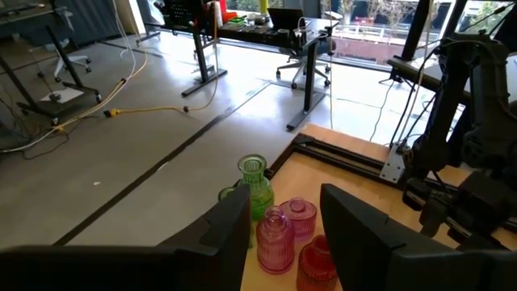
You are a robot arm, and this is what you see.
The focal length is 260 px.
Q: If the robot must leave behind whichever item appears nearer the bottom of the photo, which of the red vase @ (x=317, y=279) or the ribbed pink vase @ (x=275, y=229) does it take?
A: the ribbed pink vase
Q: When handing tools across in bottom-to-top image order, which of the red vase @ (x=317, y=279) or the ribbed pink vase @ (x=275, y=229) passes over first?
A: the red vase
